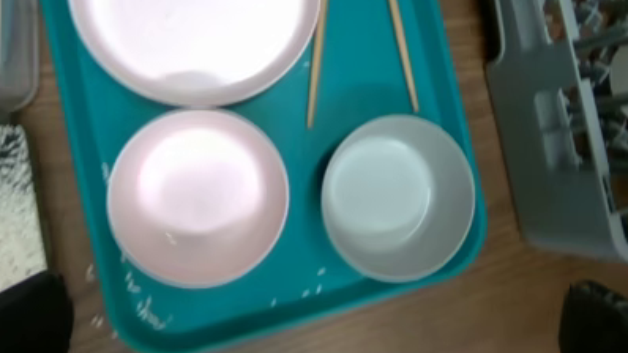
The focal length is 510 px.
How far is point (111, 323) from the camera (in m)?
0.36
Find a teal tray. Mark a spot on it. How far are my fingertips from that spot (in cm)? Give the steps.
Where the fingertips would meet: pixel (314, 301), depth ≈ 9.5 cm
Teal tray: pixel (175, 322), depth ≈ 38.0 cm
Ahead = object depth - fingertip depth = 38.0 - 9.5 = 28.5 cm
Right of the fingertips ≈ -10.6 cm
Down from the fingertips ≈ 11.7 cm
Total distance = √(ahead² + right² + down²) = √(28.5² + (-10.6)² + 11.7²) = 32.6 cm
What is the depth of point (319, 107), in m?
0.42
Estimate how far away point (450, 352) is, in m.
0.43
